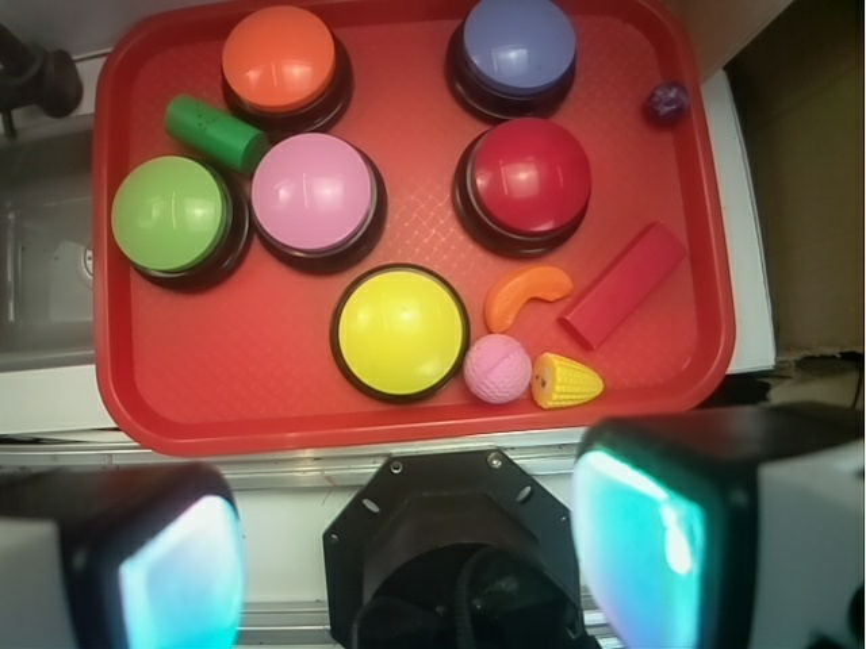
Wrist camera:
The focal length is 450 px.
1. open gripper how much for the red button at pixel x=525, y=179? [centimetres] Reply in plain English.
The width of the red button at pixel x=525, y=179 is 7.6 centimetres.
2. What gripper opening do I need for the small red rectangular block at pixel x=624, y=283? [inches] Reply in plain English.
Edge to edge, the small red rectangular block at pixel x=624, y=283 spans 1.2 inches.
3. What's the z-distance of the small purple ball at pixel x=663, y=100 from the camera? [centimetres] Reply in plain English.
Seen from the camera, the small purple ball at pixel x=663, y=100 lies at a depth of 28.2 centimetres.
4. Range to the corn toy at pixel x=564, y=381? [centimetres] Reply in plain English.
The estimated depth of the corn toy at pixel x=564, y=381 from the camera is 26.2 centimetres.
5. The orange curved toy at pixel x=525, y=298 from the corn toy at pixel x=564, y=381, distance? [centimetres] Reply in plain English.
Straight-line distance, the orange curved toy at pixel x=525, y=298 to the corn toy at pixel x=564, y=381: 5.7 centimetres.
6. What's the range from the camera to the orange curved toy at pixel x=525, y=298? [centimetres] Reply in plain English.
Looking through the camera, the orange curved toy at pixel x=525, y=298 is about 28.1 centimetres away.
